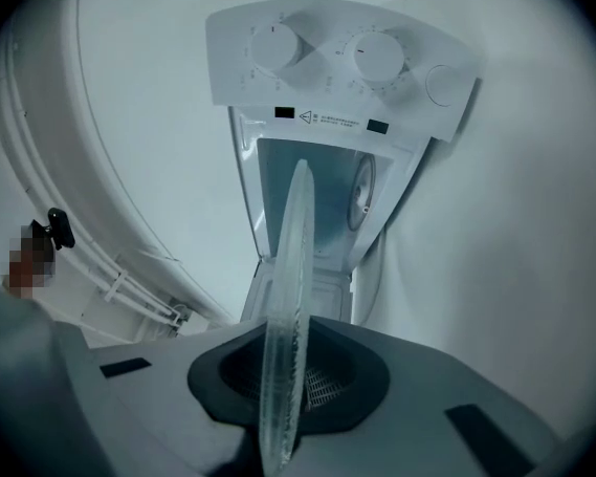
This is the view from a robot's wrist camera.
1. What's the distance to the point at column 432, row 327 from the camera position? Roughly is fine.
Approximately 12 centimeters
2. Nearer to camera: the point at column 175, row 260, or the point at column 374, row 290?
The point at column 374, row 290
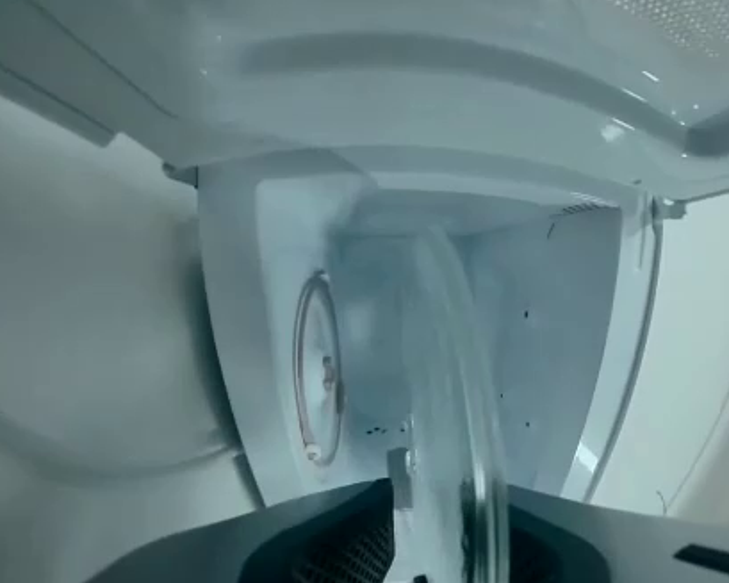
3. What's the distance to the point at column 608, row 189 from the camera position? Roughly is fine.
Approximately 10 centimeters
4. Nearer to camera: the point at column 164, row 348, or the point at column 605, row 275?
The point at column 605, row 275
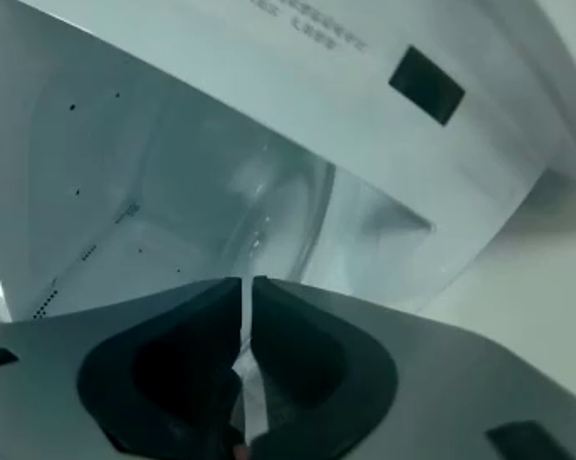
5. What's the distance to the point at column 168, row 269 from the camera position? Roughly is fine.
Approximately 31 centimeters
6. Nearer to camera: the point at column 232, row 64, or the point at column 408, row 291?
The point at column 232, row 64
